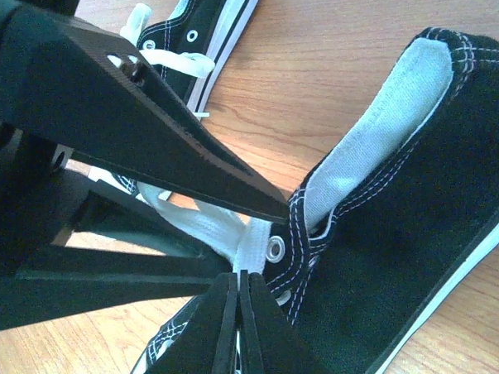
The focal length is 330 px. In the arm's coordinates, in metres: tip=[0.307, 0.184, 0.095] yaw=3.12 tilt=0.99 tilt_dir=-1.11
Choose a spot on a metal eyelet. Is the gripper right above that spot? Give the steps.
Metal eyelet: at (275, 253)
Where the gripper would land: (314, 295)
Offset right in the picture ≈ -0.001 m
Offset up in the picture ≈ 0.014 m
Picture right, in the arm's axes = (cos(yaw), sin(yaw)) = (cos(3.12), sin(3.12)) = (-1.000, 0.022)
Picture up, in the arm's axes = (-sin(yaw), cos(yaw)) = (-0.022, -1.000)
Move = offset right × picture right + offset up × picture up = -0.001 × (-1.000, 0.022) + 0.014 × (-0.022, -1.000) = (0.001, -0.014) m
Target = tip + move = (0.307, 0.184) + (0.001, -0.014) = (0.308, 0.170) m
Distance to move = √(0.001² + (-0.014)²) = 0.014 m
Lined up (within 0.02 m)? 0.014 < 0.02, so yes
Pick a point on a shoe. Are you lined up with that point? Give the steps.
Shoe: at (395, 214)
Where the gripper would land: (314, 295)
Offset right in the picture ≈ 0.036 m
Offset up in the picture ≈ 0.030 m
Picture right, in the arm's axes = (cos(yaw), sin(yaw)) = (cos(3.12), sin(3.12)) = (-1.000, 0.022)
Picture up, in the arm's axes = (-sin(yaw), cos(yaw)) = (-0.022, -1.000)
Move = offset right × picture right + offset up × picture up = 0.036 × (-1.000, 0.022) + 0.030 × (-0.022, -1.000) = (-0.037, -0.029) m
Target = tip + move = (0.307, 0.184) + (-0.037, -0.029) = (0.270, 0.155) m
Distance to move = √((-0.037)² + (-0.029)²) = 0.047 m
Lined up (within 0.02 m)? 0.047 ≥ 0.02, so no
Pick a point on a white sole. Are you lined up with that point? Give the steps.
White sole: at (431, 307)
Where the gripper would land: (314, 295)
Offset right in the picture ≈ 0.041 m
Offset up in the picture ≈ -0.004 m
Picture right, in the arm's axes = (cos(yaw), sin(yaw)) = (cos(3.12), sin(3.12)) = (-1.000, 0.022)
Picture up, in the arm's axes = (-sin(yaw), cos(yaw)) = (-0.022, -1.000)
Move = offset right × picture right + offset up × picture up = 0.041 × (-1.000, 0.022) + (-0.004) × (-0.022, -1.000) = (-0.041, 0.005) m
Target = tip + move = (0.307, 0.184) + (-0.041, 0.005) = (0.266, 0.189) m
Distance to move = √((-0.041)² + 0.005²) = 0.041 m
Lined up (within 0.02 m)? 0.041 ≥ 0.02, so no
